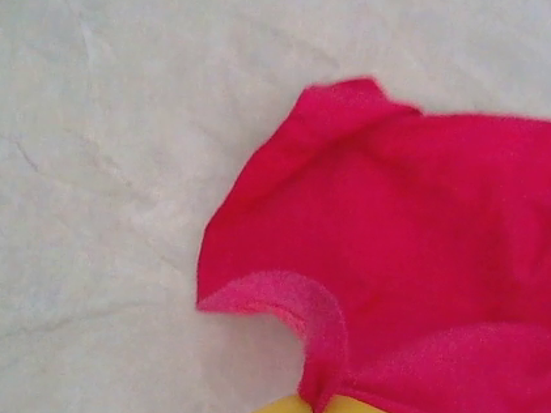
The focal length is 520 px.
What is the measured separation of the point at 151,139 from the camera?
1.088 feet

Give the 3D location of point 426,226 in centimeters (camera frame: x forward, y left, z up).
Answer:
(30.8, -9.2, -1.2)

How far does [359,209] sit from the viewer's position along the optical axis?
0.307 meters

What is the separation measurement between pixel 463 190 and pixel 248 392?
180 millimetres

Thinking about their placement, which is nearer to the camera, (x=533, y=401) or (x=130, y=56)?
(x=533, y=401)

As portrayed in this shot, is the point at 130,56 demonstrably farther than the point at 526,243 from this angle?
Yes

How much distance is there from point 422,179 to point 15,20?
0.276m

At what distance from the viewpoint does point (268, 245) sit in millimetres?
305

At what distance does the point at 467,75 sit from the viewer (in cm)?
35.4

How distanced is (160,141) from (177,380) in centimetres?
14.7

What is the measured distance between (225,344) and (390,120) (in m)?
0.171

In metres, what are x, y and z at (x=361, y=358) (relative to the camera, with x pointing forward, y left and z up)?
(0.284, -0.049, -0.086)

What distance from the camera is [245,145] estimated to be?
0.334 meters

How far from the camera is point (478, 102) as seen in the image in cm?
35.0

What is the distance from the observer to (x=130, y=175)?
32.6cm

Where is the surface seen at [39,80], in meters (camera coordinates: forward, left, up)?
(0.335, 0.147, 0.079)

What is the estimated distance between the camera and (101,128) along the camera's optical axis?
33.1cm

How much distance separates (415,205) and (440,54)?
119 millimetres

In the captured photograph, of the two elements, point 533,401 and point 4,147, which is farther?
point 4,147

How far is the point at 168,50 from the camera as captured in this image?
0.344 metres

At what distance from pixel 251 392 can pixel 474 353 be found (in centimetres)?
13.2
